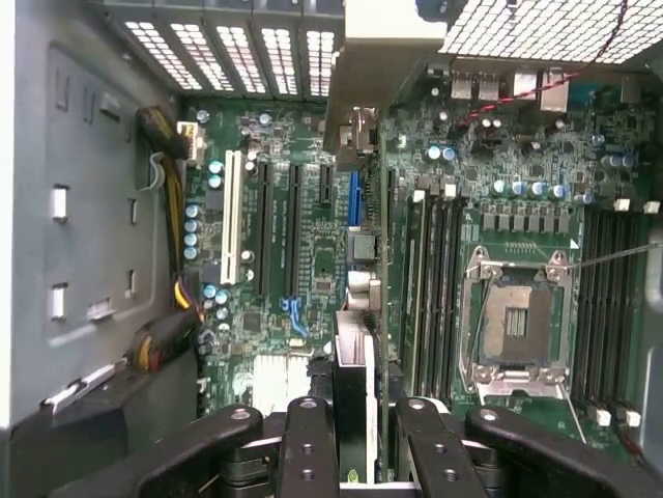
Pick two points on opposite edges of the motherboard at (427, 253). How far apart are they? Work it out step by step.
True size ≈ 31.4 cm
Opposite edges: (185, 228), (641, 275)
Apparent size = √((641 − 185)² + (275 − 228)²) = 458 px
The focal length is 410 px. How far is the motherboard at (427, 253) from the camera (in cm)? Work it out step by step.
Distance from the camera = focal length × true size / apparent size = 410 × 31.4 / 458 = 28.1 cm
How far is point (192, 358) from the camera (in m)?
0.250
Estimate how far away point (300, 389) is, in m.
0.275
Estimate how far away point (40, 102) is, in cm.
14.2
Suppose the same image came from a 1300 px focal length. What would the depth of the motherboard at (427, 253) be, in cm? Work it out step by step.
Distance from the camera = focal length × true size / apparent size = 1300 × 31.4 / 458 = 89.1 cm
